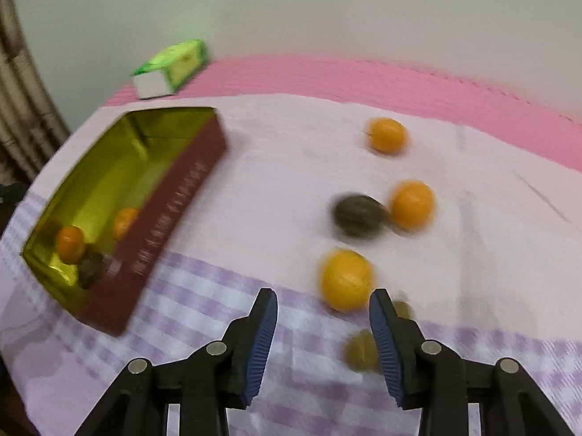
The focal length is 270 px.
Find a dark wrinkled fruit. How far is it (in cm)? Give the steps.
Pixel: (359, 216)
Edge pixels: (333, 216), (386, 216)
Apparent span = 386 − 333 = 53 px
Physical span ≈ 3.8 cm
Depth = focal length × physical span / apparent span = 270 × 3.8 / 53 = 19.4 cm
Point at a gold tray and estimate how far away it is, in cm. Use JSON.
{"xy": [118, 174], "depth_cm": 27.5}
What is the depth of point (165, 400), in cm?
6.2
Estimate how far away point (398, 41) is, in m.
0.35
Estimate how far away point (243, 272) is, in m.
0.20
